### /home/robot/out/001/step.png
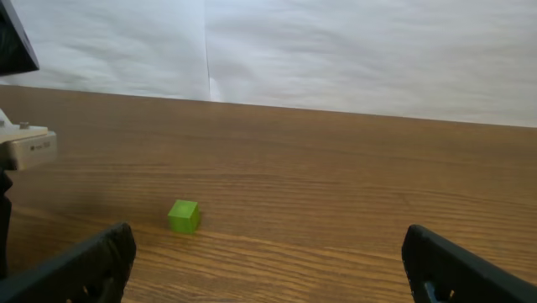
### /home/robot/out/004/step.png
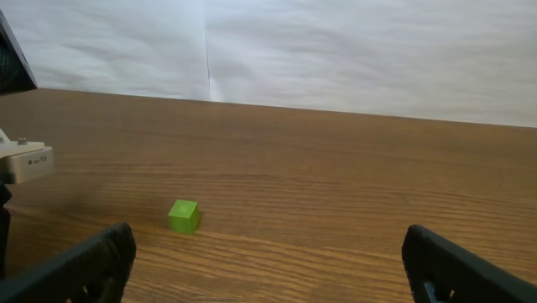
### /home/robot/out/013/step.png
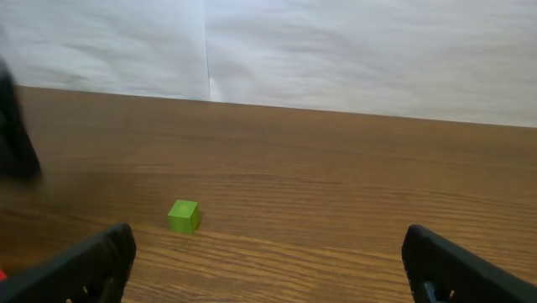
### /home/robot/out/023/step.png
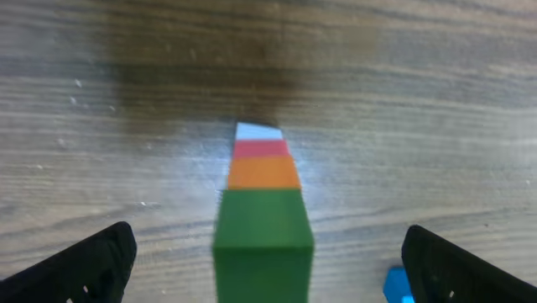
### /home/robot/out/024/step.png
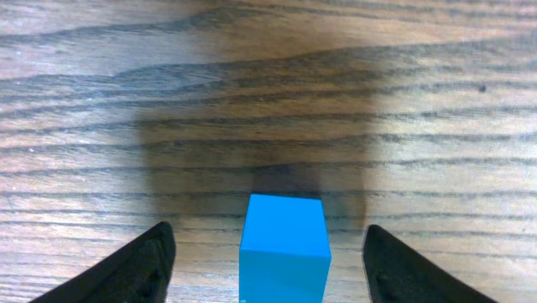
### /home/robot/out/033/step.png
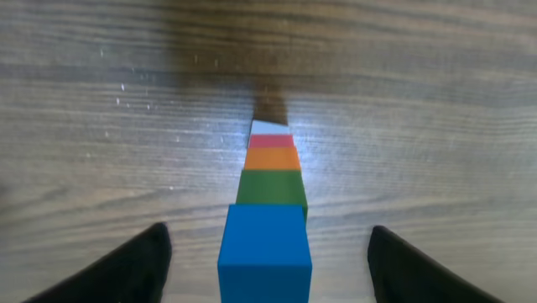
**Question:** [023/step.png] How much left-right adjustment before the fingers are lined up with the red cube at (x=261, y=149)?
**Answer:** 0.4 cm left, more or less.

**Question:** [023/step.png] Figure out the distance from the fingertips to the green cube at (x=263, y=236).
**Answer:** The gap is 3.0 cm.

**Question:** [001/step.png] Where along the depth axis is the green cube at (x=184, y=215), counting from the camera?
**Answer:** Somewhere near 30.4 cm.

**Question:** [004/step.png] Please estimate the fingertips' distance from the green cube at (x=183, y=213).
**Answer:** roughly 23.0 cm

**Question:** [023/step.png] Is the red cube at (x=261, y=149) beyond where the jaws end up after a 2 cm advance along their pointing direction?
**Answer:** yes

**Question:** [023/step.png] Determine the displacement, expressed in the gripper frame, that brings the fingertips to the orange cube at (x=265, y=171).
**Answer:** It's 0.1 cm left, 2.0 cm up and 1.3 cm forward.

